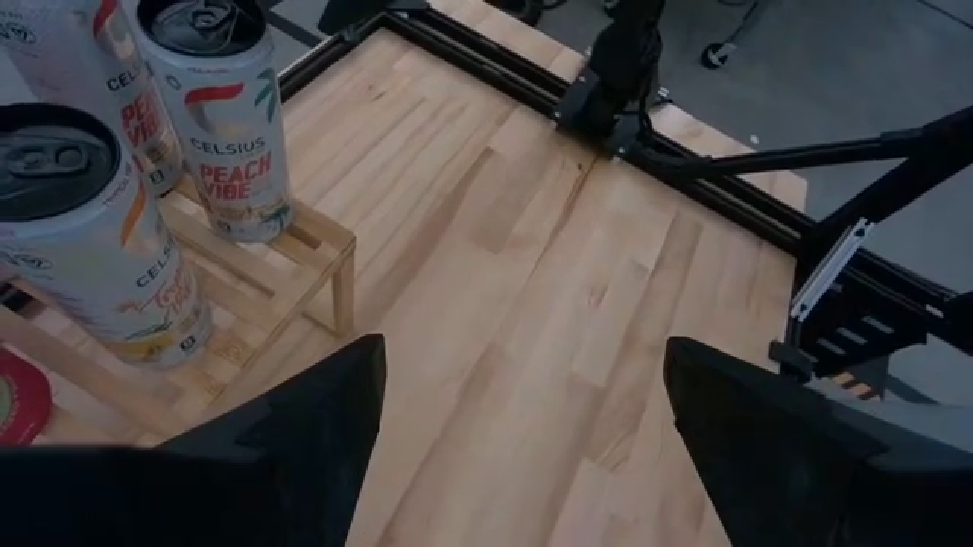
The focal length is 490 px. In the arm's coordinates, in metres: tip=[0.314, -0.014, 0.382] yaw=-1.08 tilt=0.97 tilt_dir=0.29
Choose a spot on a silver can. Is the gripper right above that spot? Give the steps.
Silver can: pixel (66, 37)
Spot straight below the gripper: (376, 544)
Gap right in the picture ≈ -0.199 m
Gap up in the picture ≈ 0.182 m
Picture right, in the arm's axes = (cos(yaw), sin(yaw)) = (cos(-1.08), sin(-1.08)) = (0.471, -0.882)
Picture up, in the arm's axes = (-sin(yaw), cos(yaw)) = (0.882, 0.471)
Move = gap right · picture right + gap up · picture up = -0.199 · (0.471, -0.882) + 0.182 · (0.882, 0.471) = (0.067, 0.261) m
Goal = tip + move = (0.314, -0.014) + (0.067, 0.261) = (0.381, 0.247) m
Length of the move = √(0.067² + 0.261²) = 0.269 m
Lined up (within 0.02 m)? 0.269 ≥ 0.02, so no
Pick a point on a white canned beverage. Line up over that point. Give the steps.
White canned beverage: pixel (207, 44)
Spot straight below the gripper: (376, 544)
Gap right in the picture ≈ -0.128 m
Gap up in the picture ≈ 0.168 m
Picture right, in the arm's axes = (cos(yaw), sin(yaw)) = (cos(-1.08), sin(-1.08)) = (0.471, -0.882)
Picture up, in the arm's axes = (-sin(yaw), cos(yaw)) = (0.882, 0.471)
Move = gap right · picture right + gap up · picture up = -0.128 · (0.471, -0.882) + 0.168 · (0.882, 0.471) = (0.088, 0.192) m
Goal = tip + move = (0.314, -0.014) + (0.088, 0.192) = (0.402, 0.178) m
Length of the move = √(0.088² + 0.192²) = 0.211 m
Lined up to begin with (within 0.02 m)? 0.211 ≥ 0.02, so no
